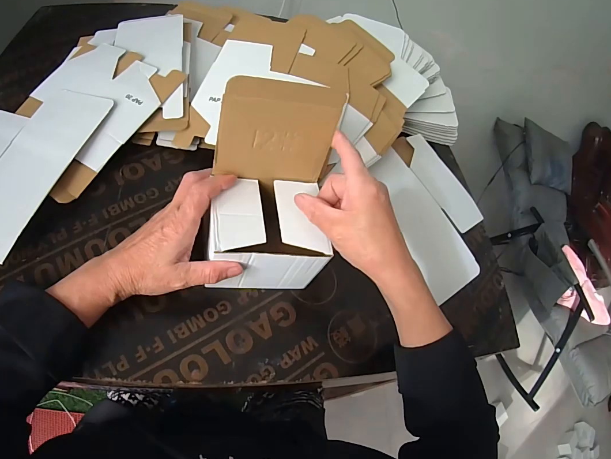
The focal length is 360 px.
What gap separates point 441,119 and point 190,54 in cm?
44.9

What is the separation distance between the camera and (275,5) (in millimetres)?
888

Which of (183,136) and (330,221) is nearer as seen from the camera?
(330,221)

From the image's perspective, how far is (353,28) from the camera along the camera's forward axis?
509 millimetres

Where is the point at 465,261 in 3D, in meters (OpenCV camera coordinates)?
(0.232, 0.042, 0.473)

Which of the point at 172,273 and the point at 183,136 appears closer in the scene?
the point at 172,273

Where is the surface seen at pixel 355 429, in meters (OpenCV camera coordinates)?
(0.179, 0.609, 0.969)

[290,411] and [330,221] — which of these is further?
[290,411]

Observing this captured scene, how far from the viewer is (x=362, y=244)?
30.3cm

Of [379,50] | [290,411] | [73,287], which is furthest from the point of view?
[290,411]

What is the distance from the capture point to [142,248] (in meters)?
0.29

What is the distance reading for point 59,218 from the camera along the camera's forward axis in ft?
1.08

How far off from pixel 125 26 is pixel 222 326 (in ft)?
1.65

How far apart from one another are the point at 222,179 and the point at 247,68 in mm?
219

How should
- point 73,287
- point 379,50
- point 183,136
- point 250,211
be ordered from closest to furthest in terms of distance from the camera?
1. point 73,287
2. point 250,211
3. point 183,136
4. point 379,50

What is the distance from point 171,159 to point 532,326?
1.96m

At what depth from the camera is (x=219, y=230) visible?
31.3 centimetres

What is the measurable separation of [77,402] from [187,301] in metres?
0.82

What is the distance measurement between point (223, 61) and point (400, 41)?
0.991ft

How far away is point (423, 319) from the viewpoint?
0.999 ft

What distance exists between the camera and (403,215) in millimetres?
495

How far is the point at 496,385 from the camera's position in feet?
4.38

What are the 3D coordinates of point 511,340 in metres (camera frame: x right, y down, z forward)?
(0.334, 0.164, 0.473)
